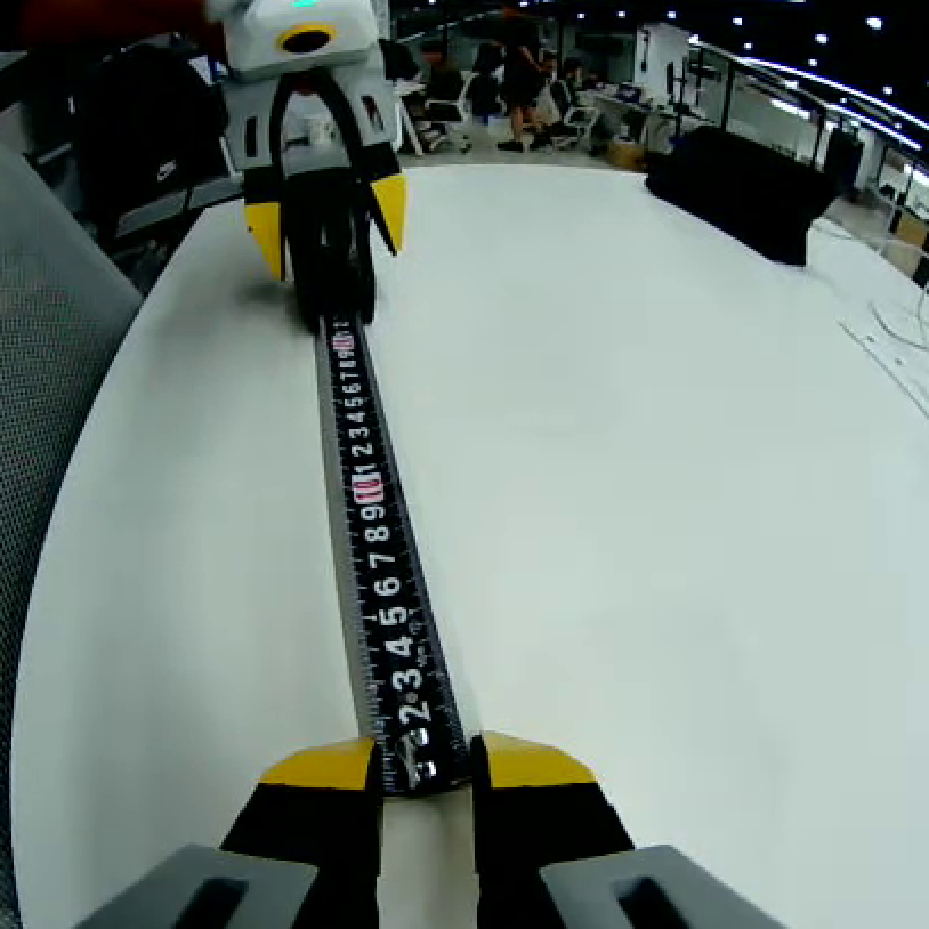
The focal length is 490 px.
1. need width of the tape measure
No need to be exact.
Roughly 26 mm.
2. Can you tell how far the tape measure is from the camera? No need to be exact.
About 135 mm.
